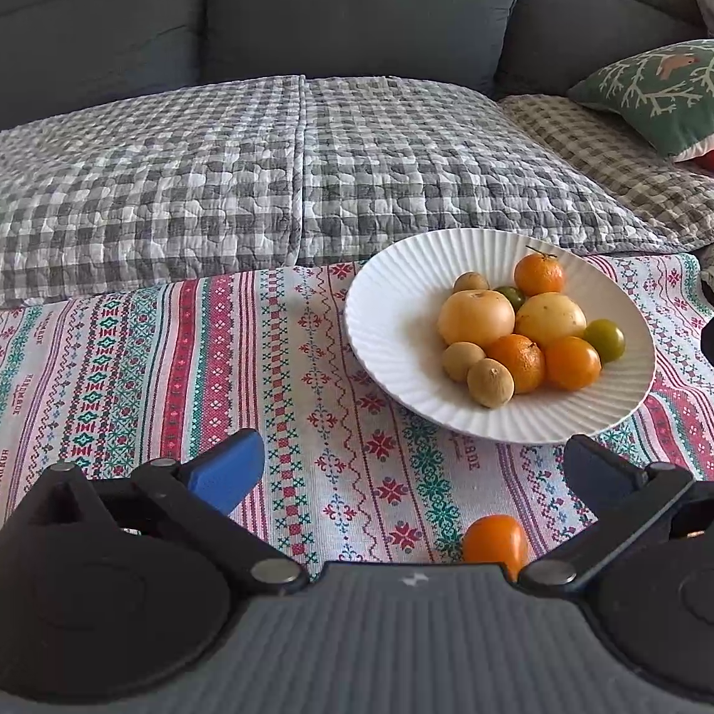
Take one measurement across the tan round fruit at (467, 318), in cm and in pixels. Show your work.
Actual size ≈ 5.0 cm
Opposite edges: (438, 318), (514, 318)
Apparent size = 514 − 438 = 76 px
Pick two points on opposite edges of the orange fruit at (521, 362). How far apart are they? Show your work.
Actual size ≈ 3.7 cm
Opposite edges: (503, 337), (538, 386)
Apparent size = √((538 − 503)² + (386 − 337)²) = 60 px
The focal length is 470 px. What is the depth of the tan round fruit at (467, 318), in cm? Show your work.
Distance from the camera = focal length × actual size ÷ apparent size = 470 × 5.0 ÷ 76 = 30.9 cm
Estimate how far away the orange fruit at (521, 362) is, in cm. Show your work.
Distance from the camera = focal length × actual size ÷ apparent size = 470 × 3.7 ÷ 60 = 29.0 cm
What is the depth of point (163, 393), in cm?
26.9
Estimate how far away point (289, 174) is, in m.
0.392
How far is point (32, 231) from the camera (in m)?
0.321
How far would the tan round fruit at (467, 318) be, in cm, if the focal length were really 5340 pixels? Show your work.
Distance from the camera = focal length × actual size ÷ apparent size = 5340 × 5.0 ÷ 76 = 351.3 cm
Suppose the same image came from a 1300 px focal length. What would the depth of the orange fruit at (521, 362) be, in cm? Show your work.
Distance from the camera = focal length × actual size ÷ apparent size = 1300 × 3.7 ÷ 60 = 80.2 cm
